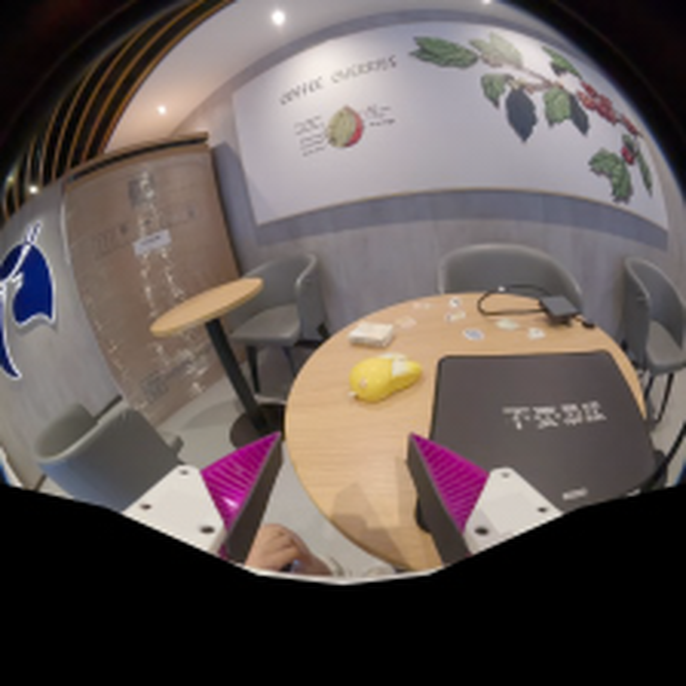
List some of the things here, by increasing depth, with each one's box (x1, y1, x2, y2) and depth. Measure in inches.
- small round wooden table: [285, 294, 646, 570]; 9.4 in
- yellow plush toy: [349, 352, 423, 401]; 12.1 in
- black power adapter: [539, 297, 579, 325]; 13.3 in
- small round wooden table: [150, 279, 285, 447]; 35.5 in
- gray chair: [438, 245, 582, 312]; 40.8 in
- gray chair: [227, 254, 328, 392]; 69.5 in

